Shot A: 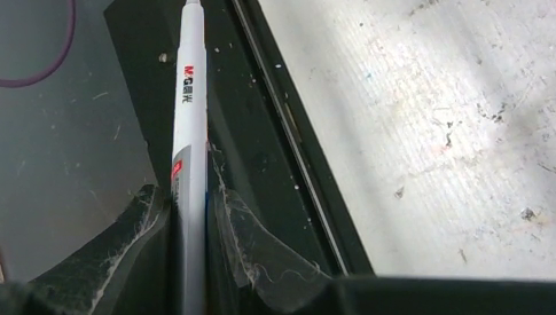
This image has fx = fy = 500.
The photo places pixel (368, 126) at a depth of 33.7 cm.
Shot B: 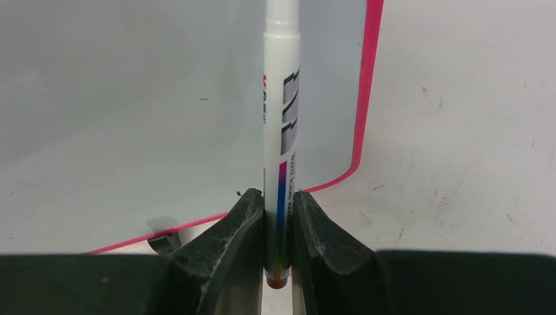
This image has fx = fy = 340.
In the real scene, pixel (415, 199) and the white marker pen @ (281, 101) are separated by 20.5 cm, point to point.
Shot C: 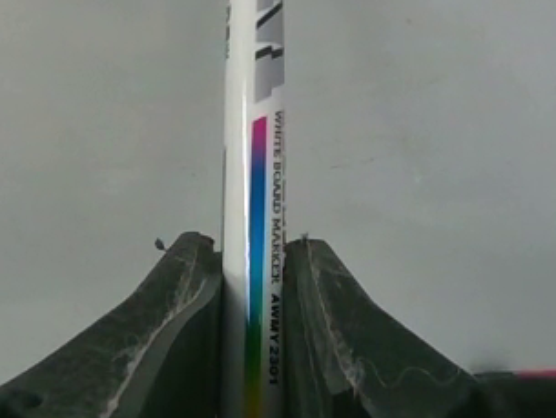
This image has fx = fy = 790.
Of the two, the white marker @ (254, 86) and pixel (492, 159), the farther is pixel (492, 159).
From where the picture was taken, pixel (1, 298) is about 26.4 cm away.
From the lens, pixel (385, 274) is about 24.0 cm away.
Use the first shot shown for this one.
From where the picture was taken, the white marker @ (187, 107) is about 14.8 cm away.
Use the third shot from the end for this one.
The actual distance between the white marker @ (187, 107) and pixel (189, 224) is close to 4.0 cm.
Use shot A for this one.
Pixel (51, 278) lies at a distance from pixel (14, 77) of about 59.4 cm.
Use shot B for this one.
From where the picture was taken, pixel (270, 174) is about 10.4 cm away.
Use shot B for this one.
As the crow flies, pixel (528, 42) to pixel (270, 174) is 26.6 cm.
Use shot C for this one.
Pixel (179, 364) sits 8.7 cm from the camera.
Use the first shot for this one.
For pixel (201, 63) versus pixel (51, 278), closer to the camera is pixel (51, 278).
